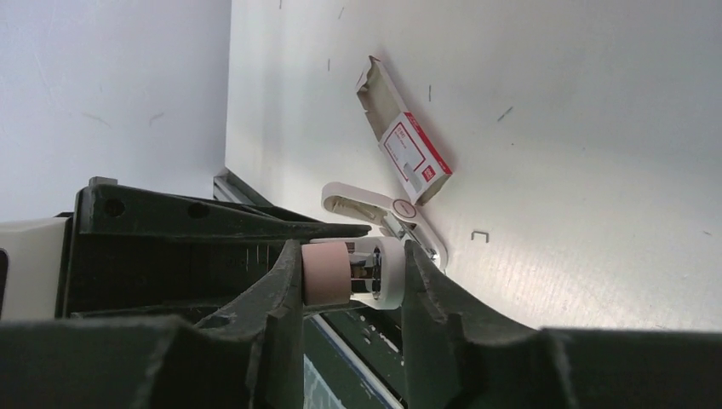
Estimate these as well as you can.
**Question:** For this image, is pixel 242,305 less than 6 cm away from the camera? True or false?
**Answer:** False.

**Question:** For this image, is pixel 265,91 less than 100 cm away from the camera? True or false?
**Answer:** True.

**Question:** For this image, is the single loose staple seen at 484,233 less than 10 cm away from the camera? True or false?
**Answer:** False.

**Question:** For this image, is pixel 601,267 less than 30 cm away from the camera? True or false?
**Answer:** True.

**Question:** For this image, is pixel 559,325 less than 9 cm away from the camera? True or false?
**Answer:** False.

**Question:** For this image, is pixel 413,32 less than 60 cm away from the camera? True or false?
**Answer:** True.

